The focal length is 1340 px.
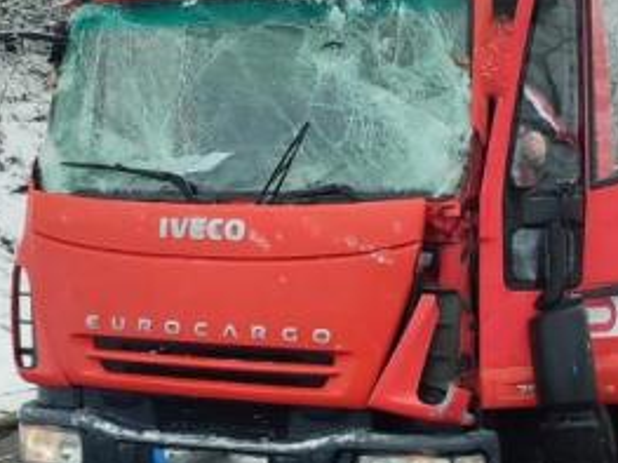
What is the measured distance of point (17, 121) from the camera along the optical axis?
1518cm

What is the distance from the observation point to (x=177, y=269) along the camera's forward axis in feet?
15.5

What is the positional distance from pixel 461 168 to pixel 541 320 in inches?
25.4

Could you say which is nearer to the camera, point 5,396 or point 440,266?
point 440,266

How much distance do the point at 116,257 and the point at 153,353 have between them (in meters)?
0.37

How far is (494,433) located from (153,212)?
4.74ft

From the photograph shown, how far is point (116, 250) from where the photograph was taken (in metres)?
4.86

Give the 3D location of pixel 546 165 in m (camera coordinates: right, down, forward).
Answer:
(0.87, -0.24, 4.87)

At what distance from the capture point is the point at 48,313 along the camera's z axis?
5096 mm

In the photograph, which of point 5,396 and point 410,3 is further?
point 5,396

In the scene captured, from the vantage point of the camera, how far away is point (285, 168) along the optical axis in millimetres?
4812

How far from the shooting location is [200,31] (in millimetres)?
5166

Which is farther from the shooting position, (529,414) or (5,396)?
(5,396)

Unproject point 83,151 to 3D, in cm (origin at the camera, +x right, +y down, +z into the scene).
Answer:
(-89, -32, 529)

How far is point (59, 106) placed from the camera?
544cm

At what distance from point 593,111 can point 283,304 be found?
1433 mm

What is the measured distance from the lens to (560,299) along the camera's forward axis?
4.86 meters

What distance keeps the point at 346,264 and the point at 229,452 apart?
2.59 ft

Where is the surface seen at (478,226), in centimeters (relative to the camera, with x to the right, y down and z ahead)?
(59, -2, 466)

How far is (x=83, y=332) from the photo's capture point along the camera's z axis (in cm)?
498

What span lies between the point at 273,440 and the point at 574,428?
1.11m
